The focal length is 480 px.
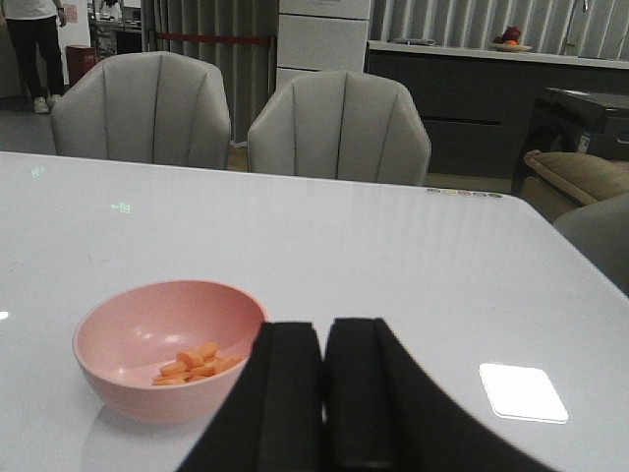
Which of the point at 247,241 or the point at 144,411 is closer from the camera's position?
the point at 144,411

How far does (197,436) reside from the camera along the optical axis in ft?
1.112

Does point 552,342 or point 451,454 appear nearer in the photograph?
point 451,454

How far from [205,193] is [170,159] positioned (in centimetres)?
64.1

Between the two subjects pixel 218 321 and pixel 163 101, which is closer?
pixel 218 321

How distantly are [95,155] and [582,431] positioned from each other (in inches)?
51.48

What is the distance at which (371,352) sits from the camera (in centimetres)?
10.6

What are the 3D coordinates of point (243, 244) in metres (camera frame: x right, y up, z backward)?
(-0.089, -0.025, -0.630)

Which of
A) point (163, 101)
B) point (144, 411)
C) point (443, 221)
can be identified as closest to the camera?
point (144, 411)

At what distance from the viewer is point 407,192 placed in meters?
0.882

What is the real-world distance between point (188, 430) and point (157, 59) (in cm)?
125.1

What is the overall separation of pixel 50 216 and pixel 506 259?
0.619m

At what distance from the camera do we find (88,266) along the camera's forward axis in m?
0.546

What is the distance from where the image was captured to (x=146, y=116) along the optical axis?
1382mm

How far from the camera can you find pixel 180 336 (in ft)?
1.348

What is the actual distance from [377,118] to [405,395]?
1262 millimetres

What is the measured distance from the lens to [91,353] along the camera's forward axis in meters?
0.352

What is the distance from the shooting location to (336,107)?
4.376 ft

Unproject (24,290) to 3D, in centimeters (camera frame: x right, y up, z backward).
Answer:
(-28.9, -6.6, -49.1)

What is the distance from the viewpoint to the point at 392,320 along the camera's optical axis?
19.31 inches

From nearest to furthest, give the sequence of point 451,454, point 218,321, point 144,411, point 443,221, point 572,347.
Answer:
point 451,454
point 144,411
point 218,321
point 572,347
point 443,221

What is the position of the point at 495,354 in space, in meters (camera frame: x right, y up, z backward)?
(0.171, -0.120, -0.452)

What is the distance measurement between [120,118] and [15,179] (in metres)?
0.610
